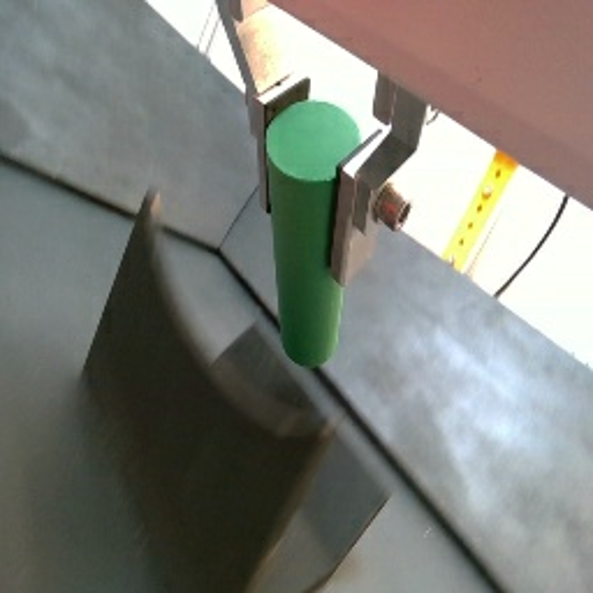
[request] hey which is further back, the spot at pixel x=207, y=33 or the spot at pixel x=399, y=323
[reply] The spot at pixel x=207, y=33.
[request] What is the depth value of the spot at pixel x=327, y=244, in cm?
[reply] 13.1 cm.
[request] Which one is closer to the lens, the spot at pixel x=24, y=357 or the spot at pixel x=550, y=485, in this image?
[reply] The spot at pixel x=24, y=357.
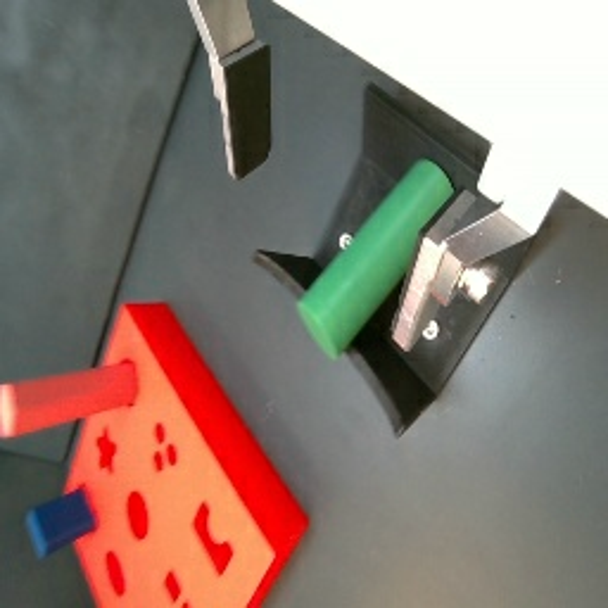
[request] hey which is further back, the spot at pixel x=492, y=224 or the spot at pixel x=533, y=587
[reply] The spot at pixel x=533, y=587.
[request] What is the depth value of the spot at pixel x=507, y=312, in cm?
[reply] 22.5 cm.
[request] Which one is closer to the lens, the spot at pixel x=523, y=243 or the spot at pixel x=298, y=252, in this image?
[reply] The spot at pixel x=523, y=243.
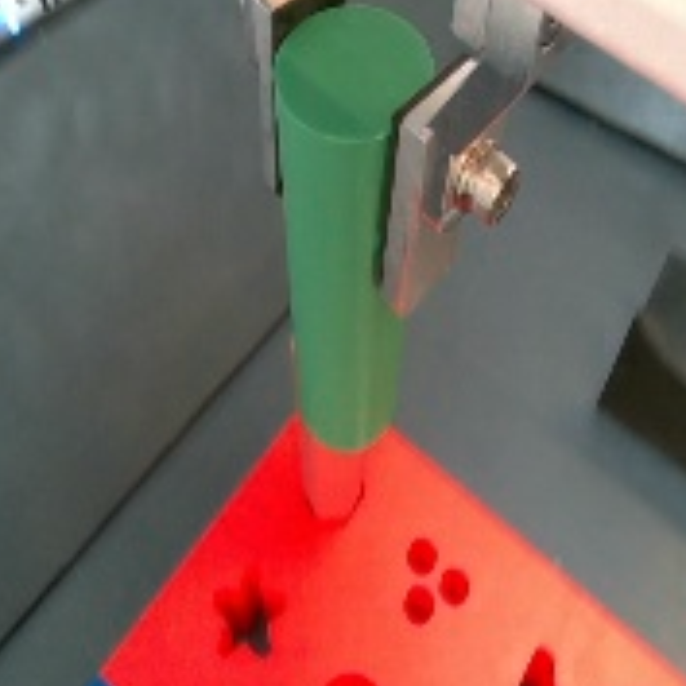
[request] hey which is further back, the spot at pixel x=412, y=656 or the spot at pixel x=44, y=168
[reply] The spot at pixel x=44, y=168.
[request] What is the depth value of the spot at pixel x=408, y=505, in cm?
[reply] 34.0 cm.
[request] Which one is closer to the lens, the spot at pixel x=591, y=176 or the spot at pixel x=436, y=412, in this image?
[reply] The spot at pixel x=436, y=412.
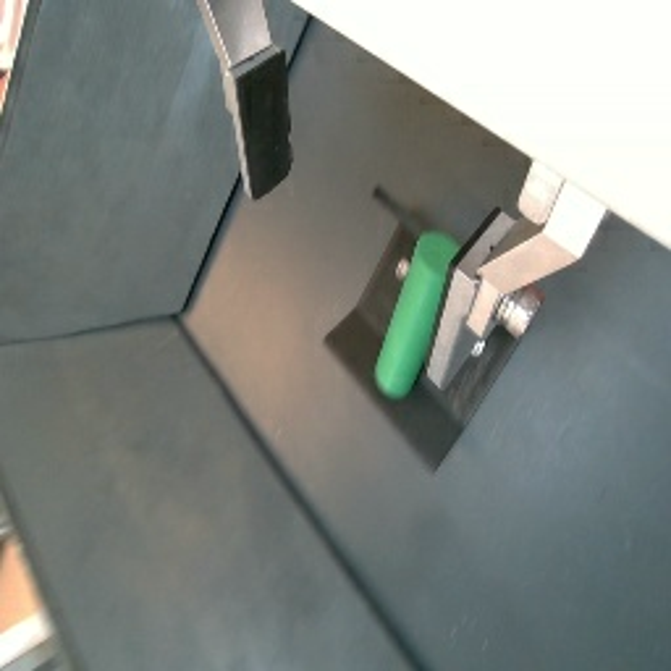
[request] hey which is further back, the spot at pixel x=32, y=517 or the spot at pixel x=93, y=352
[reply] The spot at pixel x=93, y=352.
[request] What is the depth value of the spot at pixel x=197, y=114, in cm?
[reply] 39.9 cm.
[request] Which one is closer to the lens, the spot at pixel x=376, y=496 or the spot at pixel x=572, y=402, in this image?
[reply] The spot at pixel x=572, y=402.
